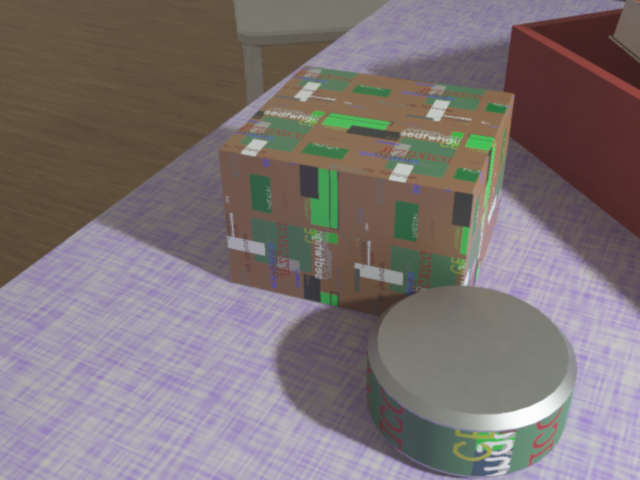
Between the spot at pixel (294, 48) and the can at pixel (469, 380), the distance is 2520 mm.
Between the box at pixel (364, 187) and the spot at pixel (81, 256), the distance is 179 mm.
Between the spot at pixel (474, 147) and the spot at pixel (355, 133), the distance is 57 mm.
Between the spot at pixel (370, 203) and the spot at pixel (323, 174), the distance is 25 mm.
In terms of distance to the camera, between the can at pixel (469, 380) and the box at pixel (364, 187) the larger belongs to the box.
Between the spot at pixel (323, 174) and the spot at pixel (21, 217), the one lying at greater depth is the spot at pixel (21, 217).
